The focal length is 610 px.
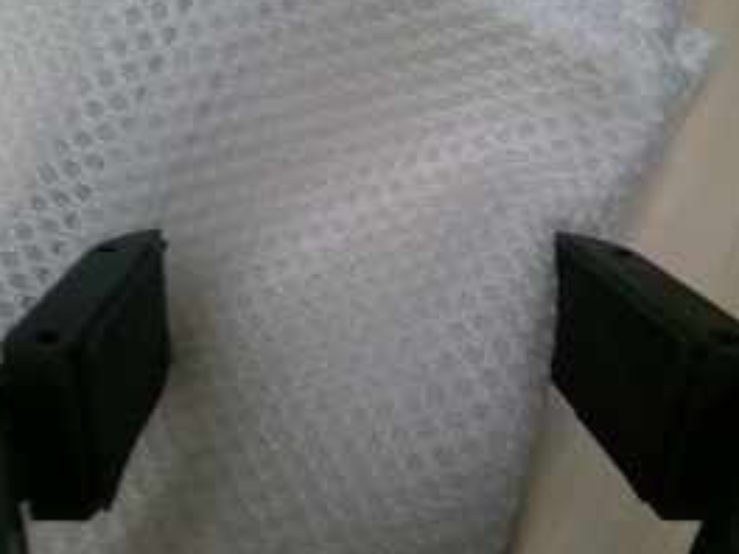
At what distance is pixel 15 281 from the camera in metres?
0.100

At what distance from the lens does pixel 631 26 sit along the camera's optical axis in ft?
0.367

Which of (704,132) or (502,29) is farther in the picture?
(704,132)

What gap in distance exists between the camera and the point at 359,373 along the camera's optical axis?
10.1 centimetres

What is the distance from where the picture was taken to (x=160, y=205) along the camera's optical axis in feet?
0.338

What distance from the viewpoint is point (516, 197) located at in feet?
0.343

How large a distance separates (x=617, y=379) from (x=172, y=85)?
0.276 feet

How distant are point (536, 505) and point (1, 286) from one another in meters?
0.105

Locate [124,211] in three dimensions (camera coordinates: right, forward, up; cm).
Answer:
(-4.3, 10.3, 1.2)

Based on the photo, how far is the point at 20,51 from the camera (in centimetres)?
11.6

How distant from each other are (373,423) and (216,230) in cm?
4.2

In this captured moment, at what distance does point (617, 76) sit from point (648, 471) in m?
0.068

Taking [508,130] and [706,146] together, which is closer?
[508,130]

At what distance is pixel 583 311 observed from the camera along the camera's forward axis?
93 mm

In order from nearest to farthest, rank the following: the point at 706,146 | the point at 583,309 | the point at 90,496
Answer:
1. the point at 90,496
2. the point at 583,309
3. the point at 706,146

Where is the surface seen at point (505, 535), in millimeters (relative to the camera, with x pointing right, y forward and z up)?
(23, 108, -45)

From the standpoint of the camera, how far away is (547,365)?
102 millimetres

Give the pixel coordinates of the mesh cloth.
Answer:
(340, 191)
